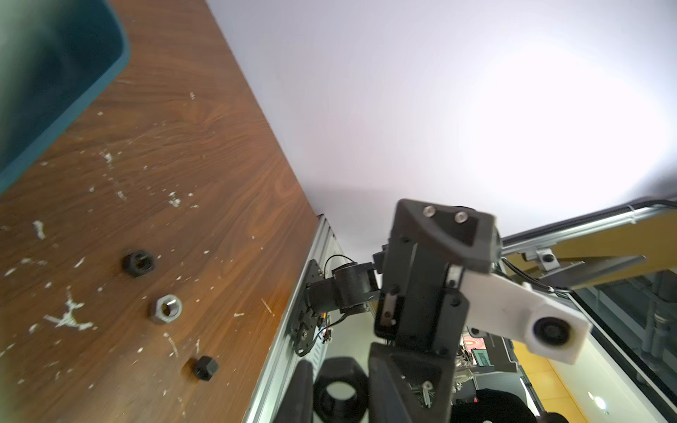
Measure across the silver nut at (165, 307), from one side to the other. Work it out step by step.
Real size: about 2.5 cm
Opposite edges: (158, 298), (174, 319)
Apparent size = sqrt((174 - 158)^2 + (319 - 298)^2) = 26 px
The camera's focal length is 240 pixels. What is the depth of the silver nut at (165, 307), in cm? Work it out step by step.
Depth = focal length * real size / apparent size = 240 * 2.5 / 26 = 23.1 cm
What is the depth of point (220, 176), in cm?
36.8
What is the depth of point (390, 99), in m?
0.552
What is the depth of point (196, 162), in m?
0.334
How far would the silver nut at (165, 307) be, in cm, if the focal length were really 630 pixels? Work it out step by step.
Depth = focal length * real size / apparent size = 630 * 2.5 / 26 = 60.6 cm
